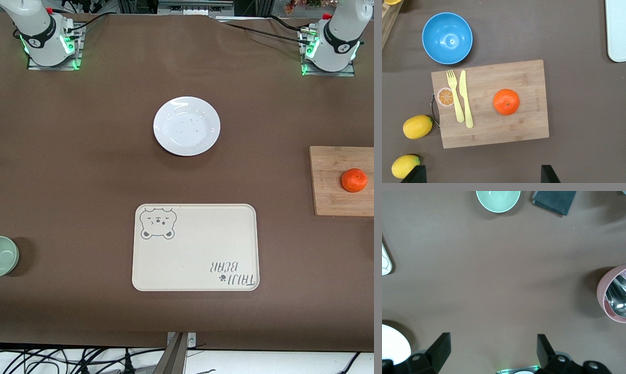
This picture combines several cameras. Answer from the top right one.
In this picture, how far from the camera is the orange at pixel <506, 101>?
52.5cm
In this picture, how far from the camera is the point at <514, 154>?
61.6cm
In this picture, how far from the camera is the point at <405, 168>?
54.8cm
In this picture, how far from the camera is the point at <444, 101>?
57.2cm
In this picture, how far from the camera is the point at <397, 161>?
55.9cm
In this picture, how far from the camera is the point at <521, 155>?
61.7cm
